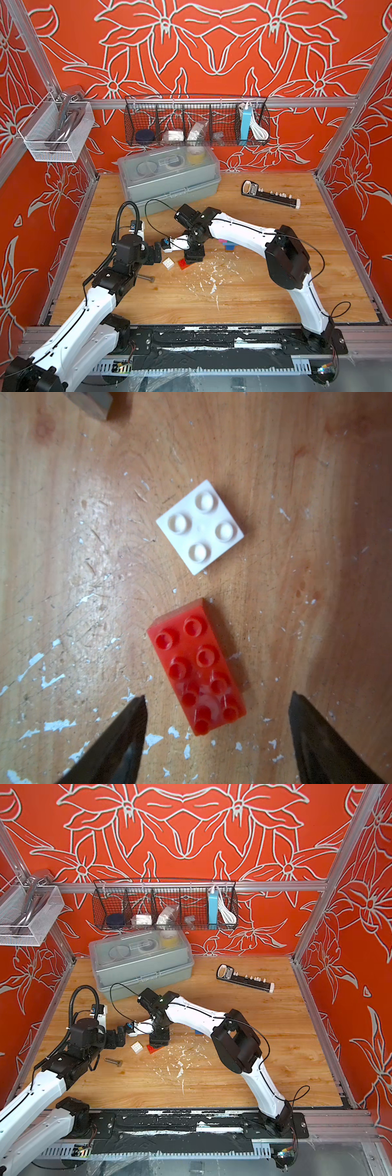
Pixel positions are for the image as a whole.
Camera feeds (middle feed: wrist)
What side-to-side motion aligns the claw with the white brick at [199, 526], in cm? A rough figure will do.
1 cm to the left
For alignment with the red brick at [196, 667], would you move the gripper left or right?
Left
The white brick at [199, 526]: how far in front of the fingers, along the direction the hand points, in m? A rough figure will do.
0.05 m
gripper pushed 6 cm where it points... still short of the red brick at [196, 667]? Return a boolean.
False
